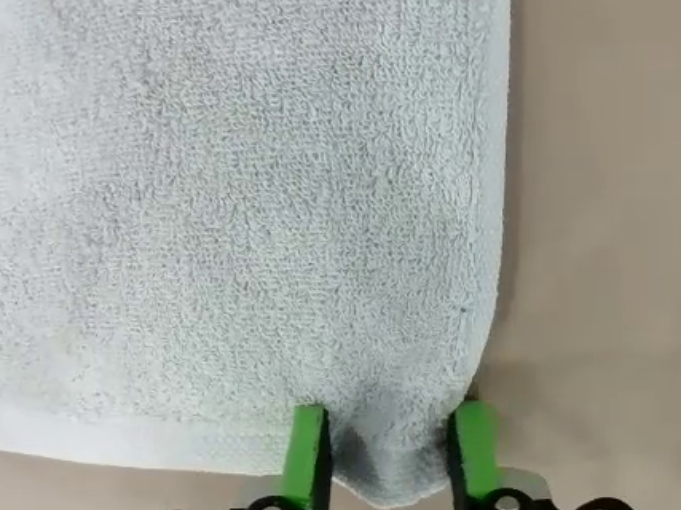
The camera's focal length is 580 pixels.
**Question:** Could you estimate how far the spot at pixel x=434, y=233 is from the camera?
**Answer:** 0.134 m

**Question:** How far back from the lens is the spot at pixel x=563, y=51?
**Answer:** 0.118 m

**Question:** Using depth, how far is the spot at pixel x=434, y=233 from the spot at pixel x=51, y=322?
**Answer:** 0.111 m

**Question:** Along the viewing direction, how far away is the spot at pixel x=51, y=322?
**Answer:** 0.155 m

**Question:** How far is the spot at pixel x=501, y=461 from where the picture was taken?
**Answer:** 0.151 m

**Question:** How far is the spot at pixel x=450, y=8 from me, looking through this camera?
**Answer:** 0.118 m

